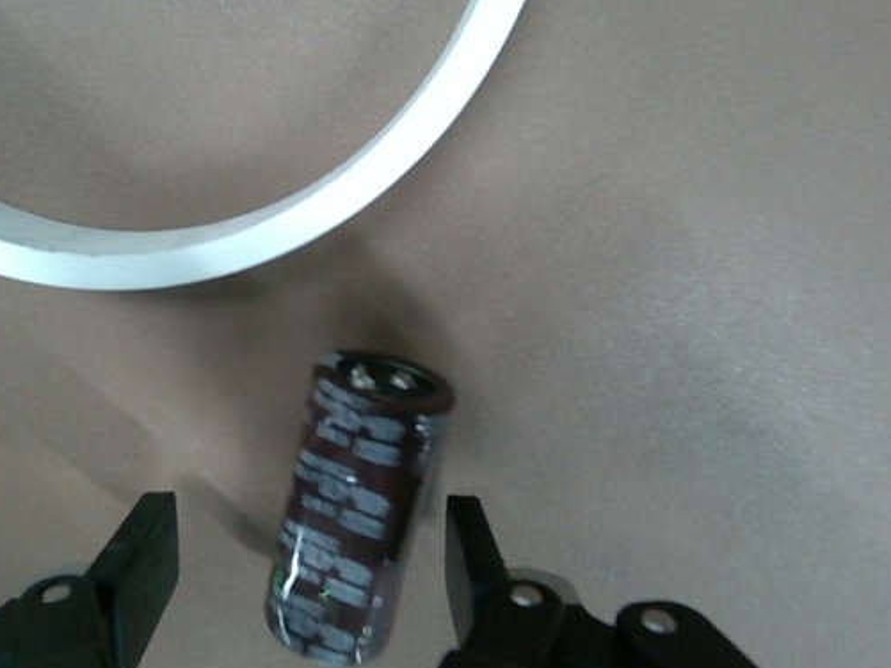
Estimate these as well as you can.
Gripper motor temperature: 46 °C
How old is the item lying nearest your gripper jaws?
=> Can't tell from the photo.
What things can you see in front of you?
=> I see part of a white ring, a dark cylinder with pale printing, and my black gripper fingers over a brownish-grey surface.
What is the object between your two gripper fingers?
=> A dark cylindrical capacitor.
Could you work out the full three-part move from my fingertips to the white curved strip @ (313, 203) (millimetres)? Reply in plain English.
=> The fingertips will meet the white curved strip @ (313, 203) after a gripper-frame move of 3 millimetres to the right, 81 millimetres up and 24 millimetres back.
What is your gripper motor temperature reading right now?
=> 46 °C
